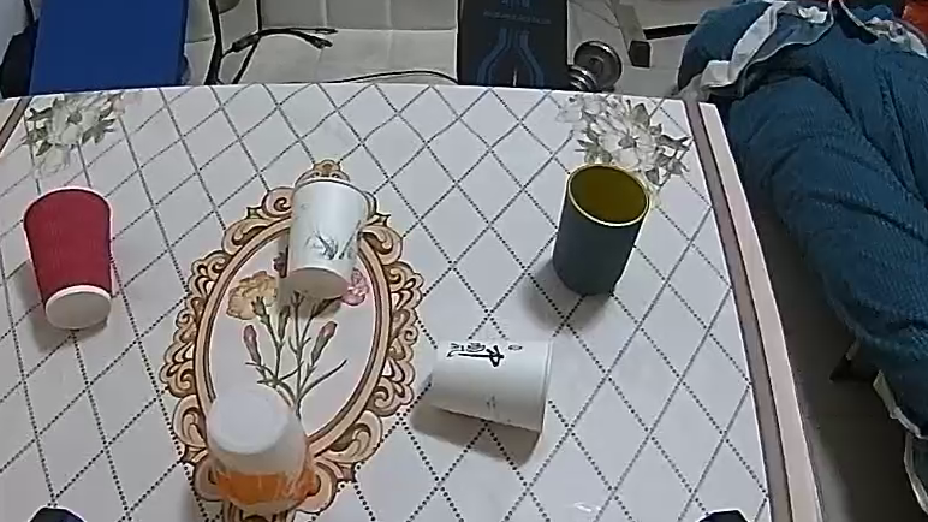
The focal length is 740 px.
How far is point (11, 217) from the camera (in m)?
0.721
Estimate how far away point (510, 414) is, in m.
0.535
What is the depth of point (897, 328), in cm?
104.8
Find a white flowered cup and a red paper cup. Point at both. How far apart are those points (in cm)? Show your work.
White flowered cup: pixel (323, 237), depth ≈ 61.9 cm
Red paper cup: pixel (69, 260), depth ≈ 60.1 cm
Gap in the image plane ≈ 22.4 cm
Depth gap = 61.9 - 60.1 = 1.8 cm
Total distance = sqrt(gap in the image plane^2 + depth gap^2) = sqrt(22.4^2 + 1.8^2) = 22.5 cm
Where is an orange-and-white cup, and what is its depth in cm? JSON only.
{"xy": [255, 449], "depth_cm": 47.1}
